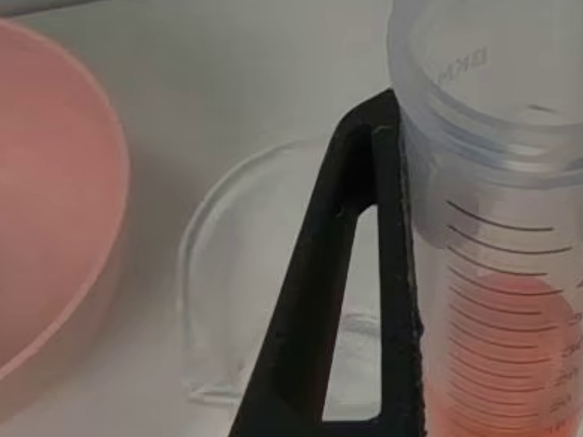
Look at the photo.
**Quick one: depth of the surface at (x=46, y=288)? A rough figure will do.**
Roughly 35 centimeters

**Give an estimate of the distance between the surface at (x=0, y=194) and the surface at (x=556, y=367). A rough figure will do.**
Roughly 27 centimeters

**The surface at (x=556, y=367) or the surface at (x=0, y=194): which one is farther away from the camera?**
The surface at (x=0, y=194)

**From this vantage point, how far off is the surface at (x=455, y=252)? A rough figure will do.**
Roughly 12 centimeters

**camera to the surface at (x=221, y=61) distance pls
A rough figure will do.**
Roughly 42 centimeters

**Using depth, how far is the surface at (x=221, y=61) from the surface at (x=46, y=288)? A rough figure will do.**
Roughly 12 centimeters

